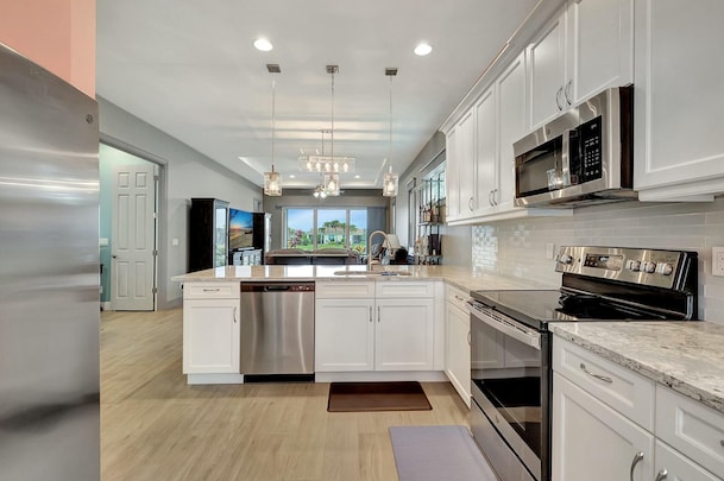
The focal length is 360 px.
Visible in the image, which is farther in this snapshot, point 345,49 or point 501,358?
point 345,49

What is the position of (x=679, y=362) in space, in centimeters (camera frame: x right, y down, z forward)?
(81, 31, 92)

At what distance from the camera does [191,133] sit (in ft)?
18.1

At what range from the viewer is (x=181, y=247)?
20.5ft

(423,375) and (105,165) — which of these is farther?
(105,165)

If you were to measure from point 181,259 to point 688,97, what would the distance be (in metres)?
6.61

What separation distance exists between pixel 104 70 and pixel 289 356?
123 inches

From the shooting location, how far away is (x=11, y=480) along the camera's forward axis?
799mm

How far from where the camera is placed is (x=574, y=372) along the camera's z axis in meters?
1.24

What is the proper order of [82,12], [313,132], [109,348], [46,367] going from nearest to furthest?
1. [46,367]
2. [82,12]
3. [109,348]
4. [313,132]

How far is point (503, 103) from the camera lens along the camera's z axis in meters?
2.45

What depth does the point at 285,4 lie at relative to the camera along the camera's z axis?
2.40 m

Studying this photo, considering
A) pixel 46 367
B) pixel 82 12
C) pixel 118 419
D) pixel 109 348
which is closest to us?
pixel 46 367

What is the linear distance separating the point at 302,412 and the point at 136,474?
991mm

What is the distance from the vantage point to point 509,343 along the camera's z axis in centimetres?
166

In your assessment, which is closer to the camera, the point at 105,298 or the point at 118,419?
the point at 118,419

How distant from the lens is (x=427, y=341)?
2.98 meters

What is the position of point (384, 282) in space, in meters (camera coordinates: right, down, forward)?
(0.19, 0.34, 2.97)

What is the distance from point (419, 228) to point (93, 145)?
5667 mm

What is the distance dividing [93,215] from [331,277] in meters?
2.00

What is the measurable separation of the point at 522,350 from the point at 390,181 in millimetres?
2516

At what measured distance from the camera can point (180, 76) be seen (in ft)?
11.5

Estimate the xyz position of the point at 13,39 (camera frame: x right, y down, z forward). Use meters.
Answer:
(-1.25, -0.72, 1.32)
